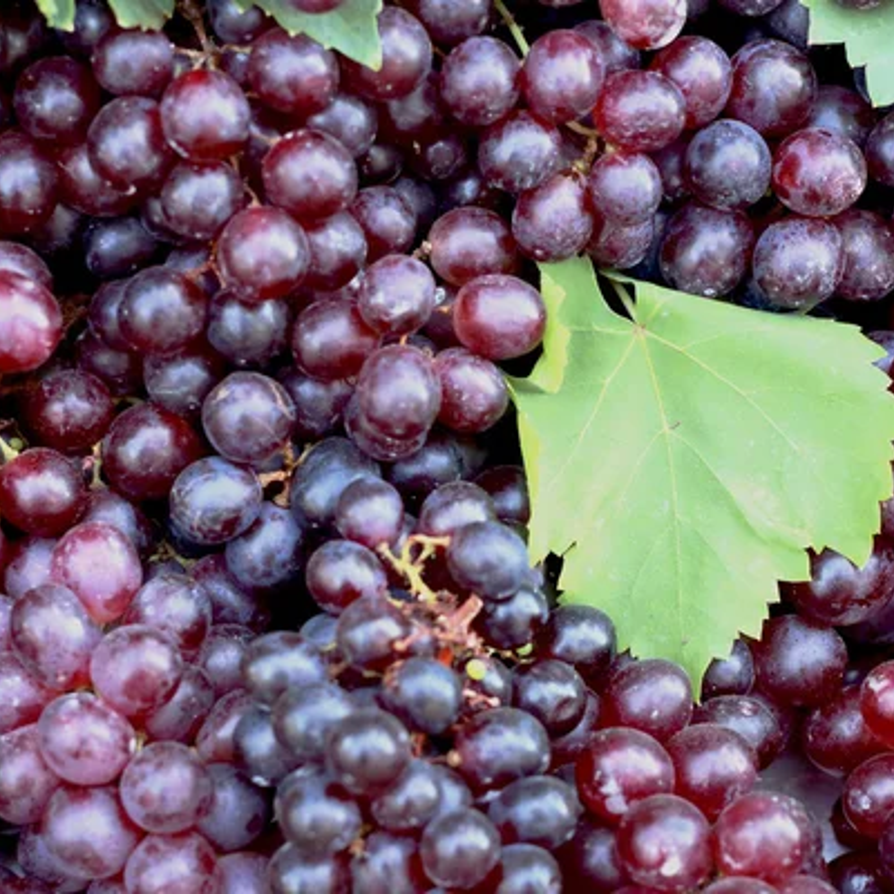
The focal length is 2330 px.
width of the grape leaf at pixel (696, 457) in scene (millimetres): 75
